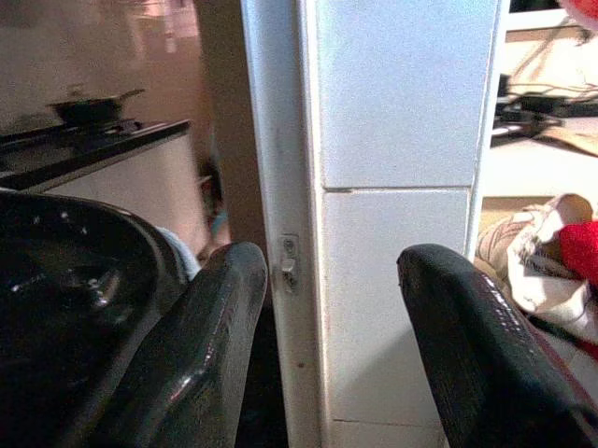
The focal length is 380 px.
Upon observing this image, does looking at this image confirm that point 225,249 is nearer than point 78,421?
Yes

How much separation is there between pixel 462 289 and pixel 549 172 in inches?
23.08

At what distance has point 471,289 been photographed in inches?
2.81

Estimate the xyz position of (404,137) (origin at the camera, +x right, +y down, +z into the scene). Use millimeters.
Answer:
(81, -70, 305)

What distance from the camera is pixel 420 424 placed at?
0.433 metres

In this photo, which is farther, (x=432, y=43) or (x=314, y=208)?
(x=314, y=208)

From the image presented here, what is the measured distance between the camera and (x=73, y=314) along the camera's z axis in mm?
225

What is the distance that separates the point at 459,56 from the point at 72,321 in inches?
12.47

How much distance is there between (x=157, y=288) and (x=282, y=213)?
0.135 m

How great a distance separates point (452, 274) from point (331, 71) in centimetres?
24.6

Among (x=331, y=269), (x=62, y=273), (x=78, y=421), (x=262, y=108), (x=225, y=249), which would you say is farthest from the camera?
(x=331, y=269)

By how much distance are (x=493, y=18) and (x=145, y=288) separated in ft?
0.985

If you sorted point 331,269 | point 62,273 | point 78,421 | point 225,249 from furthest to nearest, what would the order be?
point 331,269
point 62,273
point 78,421
point 225,249

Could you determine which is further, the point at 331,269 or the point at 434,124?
the point at 331,269

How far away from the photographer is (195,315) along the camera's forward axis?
0.068 m

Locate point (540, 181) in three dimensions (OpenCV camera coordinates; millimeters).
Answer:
(342, -62, 541)

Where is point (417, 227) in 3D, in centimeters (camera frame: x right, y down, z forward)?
(10.1, 0.3, 33.7)

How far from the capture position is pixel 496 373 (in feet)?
0.191

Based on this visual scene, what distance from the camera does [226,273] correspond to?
0.079 metres

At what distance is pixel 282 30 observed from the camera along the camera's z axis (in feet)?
0.894

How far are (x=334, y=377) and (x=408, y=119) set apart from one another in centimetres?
28.5

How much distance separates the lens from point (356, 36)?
276 millimetres

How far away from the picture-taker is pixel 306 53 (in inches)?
10.87
